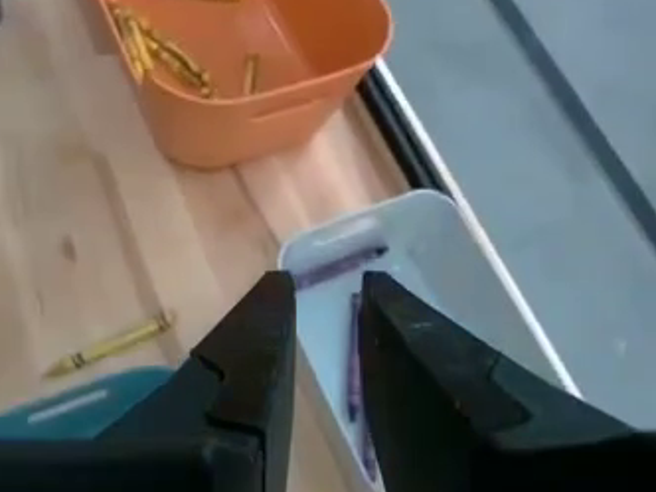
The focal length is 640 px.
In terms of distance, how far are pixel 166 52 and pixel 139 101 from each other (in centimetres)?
6.2

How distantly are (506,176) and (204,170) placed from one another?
4.323 ft

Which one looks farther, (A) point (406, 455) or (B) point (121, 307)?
(B) point (121, 307)

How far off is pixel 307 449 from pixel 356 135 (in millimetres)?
263

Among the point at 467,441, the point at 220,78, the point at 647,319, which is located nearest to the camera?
the point at 467,441

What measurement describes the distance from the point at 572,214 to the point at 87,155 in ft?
4.776

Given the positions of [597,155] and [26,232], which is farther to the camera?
[597,155]

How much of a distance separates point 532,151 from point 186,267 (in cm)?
146.3

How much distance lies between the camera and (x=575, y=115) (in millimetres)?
1853

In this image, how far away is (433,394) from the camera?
0.245 ft

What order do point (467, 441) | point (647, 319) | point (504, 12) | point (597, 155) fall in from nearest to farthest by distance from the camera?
point (467, 441)
point (647, 319)
point (597, 155)
point (504, 12)

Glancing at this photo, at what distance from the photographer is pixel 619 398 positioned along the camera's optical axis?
150.6 cm

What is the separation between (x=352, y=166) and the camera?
544 millimetres

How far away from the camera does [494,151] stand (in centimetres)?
172.0

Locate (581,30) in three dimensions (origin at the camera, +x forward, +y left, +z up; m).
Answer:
(2.027, -0.790, 0.676)

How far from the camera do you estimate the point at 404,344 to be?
0.271 ft

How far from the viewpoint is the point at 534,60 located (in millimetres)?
1913

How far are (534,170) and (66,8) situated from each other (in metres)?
1.417

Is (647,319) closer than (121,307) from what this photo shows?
No

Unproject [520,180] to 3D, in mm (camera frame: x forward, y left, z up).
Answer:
(1698, -494, 172)

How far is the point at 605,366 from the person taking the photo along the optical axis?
60.26 inches

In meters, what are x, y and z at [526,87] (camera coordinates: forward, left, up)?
(1.855, -0.563, 0.454)

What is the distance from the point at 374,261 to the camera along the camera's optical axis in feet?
1.655
